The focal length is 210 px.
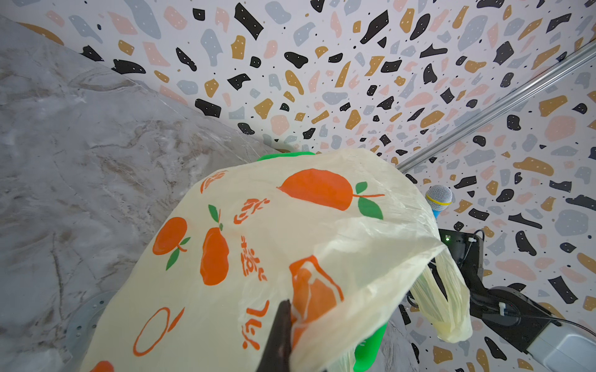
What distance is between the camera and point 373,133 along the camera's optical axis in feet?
2.123

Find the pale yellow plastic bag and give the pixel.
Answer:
(258, 241)

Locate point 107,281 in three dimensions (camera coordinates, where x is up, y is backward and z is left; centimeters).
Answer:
(-9.4, -24.7, 22.2)

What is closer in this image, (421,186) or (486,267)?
(486,267)

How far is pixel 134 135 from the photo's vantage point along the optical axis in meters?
0.346

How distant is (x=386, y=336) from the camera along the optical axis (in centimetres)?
55.4

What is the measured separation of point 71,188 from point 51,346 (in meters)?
0.165

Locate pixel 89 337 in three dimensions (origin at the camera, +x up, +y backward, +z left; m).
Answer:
(-0.137, -0.217, 0.214)

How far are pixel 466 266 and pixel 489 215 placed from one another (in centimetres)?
41.3

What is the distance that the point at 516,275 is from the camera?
21.66 inches

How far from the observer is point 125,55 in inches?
14.79

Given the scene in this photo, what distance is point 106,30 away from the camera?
1.127ft

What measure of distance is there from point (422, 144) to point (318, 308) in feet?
2.624

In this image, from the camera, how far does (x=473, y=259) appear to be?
0.331 m

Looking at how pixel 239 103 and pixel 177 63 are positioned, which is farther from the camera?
pixel 239 103

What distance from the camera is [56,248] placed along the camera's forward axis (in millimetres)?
232

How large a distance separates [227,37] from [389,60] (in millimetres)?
347

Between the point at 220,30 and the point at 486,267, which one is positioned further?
the point at 486,267
